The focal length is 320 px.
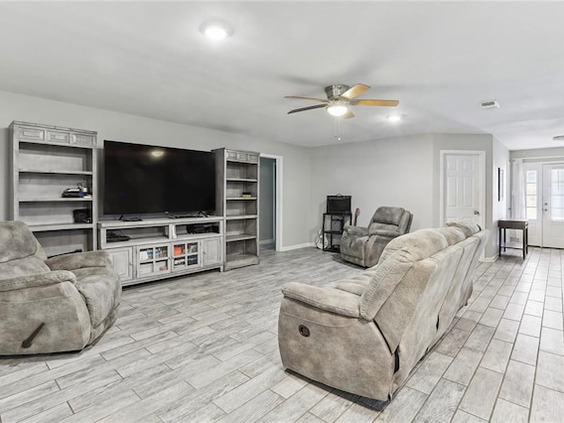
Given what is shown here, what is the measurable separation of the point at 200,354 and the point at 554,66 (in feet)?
13.0

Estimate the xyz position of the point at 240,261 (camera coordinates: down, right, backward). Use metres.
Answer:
(0.86, -0.70, -5.37)

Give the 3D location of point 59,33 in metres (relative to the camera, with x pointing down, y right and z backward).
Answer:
(-1.32, -1.66, -2.34)

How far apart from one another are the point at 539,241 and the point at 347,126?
19.5ft

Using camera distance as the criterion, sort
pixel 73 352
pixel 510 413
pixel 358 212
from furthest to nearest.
pixel 358 212 → pixel 73 352 → pixel 510 413

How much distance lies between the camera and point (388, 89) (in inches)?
139

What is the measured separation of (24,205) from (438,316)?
14.9 ft

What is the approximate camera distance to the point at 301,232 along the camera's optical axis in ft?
24.9

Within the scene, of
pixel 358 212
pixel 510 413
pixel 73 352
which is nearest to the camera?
pixel 510 413

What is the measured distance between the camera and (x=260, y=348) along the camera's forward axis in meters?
2.58

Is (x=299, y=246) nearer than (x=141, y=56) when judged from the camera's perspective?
No

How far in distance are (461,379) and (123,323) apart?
9.52 feet

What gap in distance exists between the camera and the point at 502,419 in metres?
1.76

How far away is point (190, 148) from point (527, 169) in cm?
788

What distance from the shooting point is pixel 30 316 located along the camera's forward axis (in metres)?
2.31

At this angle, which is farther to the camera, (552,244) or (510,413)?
(552,244)

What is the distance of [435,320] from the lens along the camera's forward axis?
2.31m

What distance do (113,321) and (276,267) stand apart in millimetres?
2846

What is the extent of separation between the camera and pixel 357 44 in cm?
247

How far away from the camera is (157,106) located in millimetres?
4221

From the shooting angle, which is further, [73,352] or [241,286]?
[241,286]

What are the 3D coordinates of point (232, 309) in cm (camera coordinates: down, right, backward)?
(107, -54, -344)

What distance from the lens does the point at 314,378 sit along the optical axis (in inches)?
80.4
